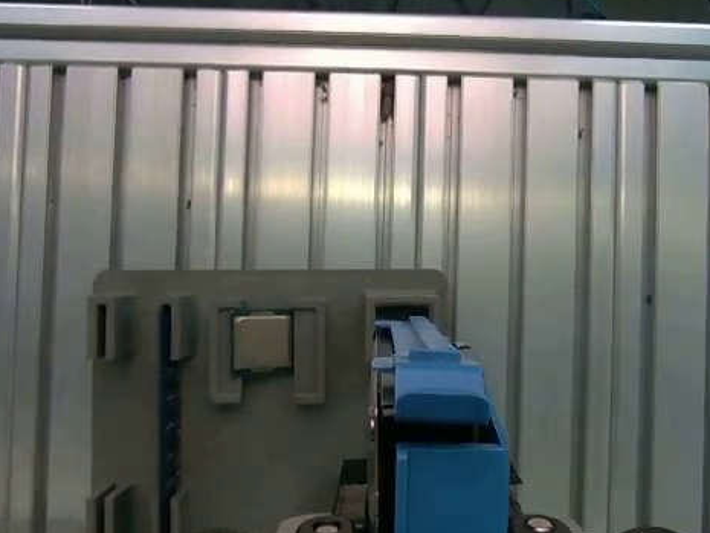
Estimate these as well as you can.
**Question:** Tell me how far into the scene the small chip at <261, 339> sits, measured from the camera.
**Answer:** 0.346m

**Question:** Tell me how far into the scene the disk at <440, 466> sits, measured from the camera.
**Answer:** 0.111m

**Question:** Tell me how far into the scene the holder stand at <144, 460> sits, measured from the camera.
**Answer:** 0.358m

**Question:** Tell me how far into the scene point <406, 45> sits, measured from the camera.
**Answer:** 0.370m

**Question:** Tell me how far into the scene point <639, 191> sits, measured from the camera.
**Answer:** 0.357m

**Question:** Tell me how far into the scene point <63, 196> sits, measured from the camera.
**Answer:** 0.371m

